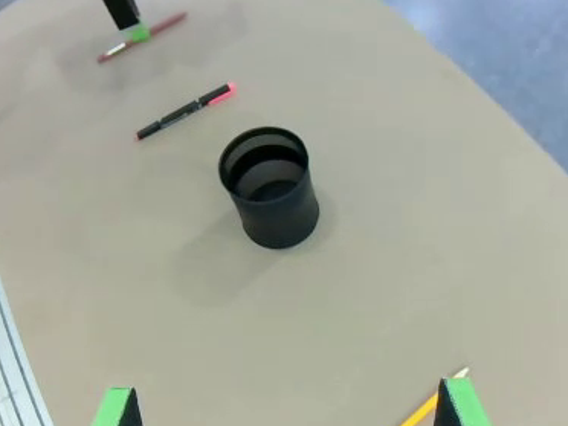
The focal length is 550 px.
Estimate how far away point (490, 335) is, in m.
0.492
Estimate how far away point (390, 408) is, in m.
0.479
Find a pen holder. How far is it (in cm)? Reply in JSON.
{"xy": [264, 165], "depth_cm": 55.3}
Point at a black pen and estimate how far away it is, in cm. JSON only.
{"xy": [223, 92], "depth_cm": 66.0}
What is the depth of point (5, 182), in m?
0.666
